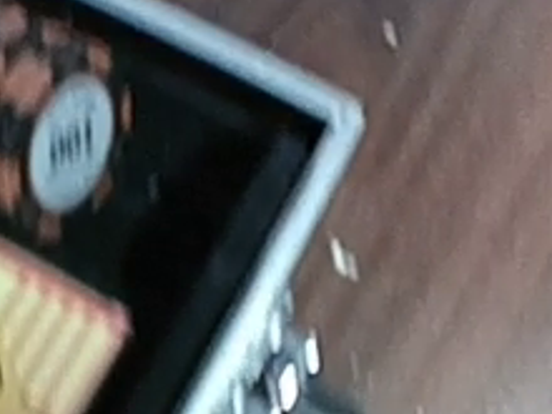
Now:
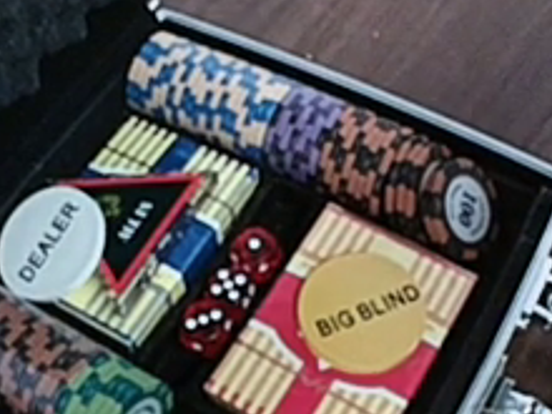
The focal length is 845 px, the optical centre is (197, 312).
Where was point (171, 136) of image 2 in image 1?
out of view
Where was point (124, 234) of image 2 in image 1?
out of view
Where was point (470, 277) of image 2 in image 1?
[116, 326]
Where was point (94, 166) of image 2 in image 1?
out of view
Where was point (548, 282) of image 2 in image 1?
[274, 348]
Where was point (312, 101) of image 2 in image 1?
out of view
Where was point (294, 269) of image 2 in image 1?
out of view
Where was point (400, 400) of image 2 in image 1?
out of view
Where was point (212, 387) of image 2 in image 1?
out of view
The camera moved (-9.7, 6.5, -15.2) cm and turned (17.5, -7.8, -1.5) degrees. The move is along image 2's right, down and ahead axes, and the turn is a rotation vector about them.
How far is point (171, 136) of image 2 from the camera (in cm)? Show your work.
Match in image 1: out of view, so can't triangulate
Estimated depth ≈ 35.2 cm
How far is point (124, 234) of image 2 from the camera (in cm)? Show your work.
Match in image 1: out of view, so can't triangulate
Estimated depth ≈ 31.8 cm
